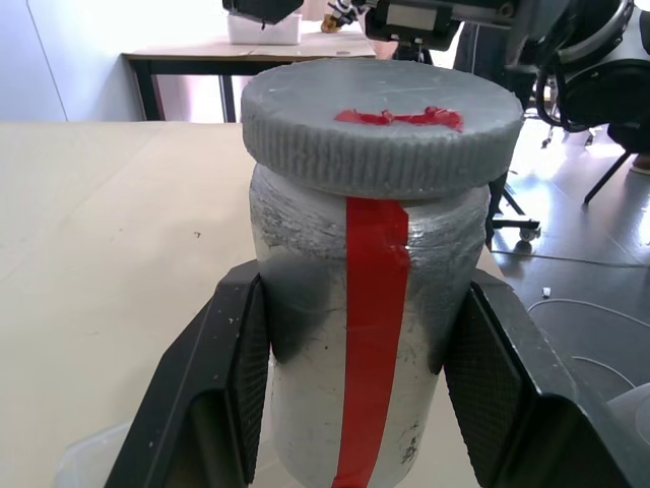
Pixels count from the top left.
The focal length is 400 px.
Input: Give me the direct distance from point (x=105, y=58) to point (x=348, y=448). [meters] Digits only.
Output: 1.182
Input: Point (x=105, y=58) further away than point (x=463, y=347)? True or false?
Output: true
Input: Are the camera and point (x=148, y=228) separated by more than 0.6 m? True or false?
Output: false
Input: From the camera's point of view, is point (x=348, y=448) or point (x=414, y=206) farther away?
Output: point (x=348, y=448)
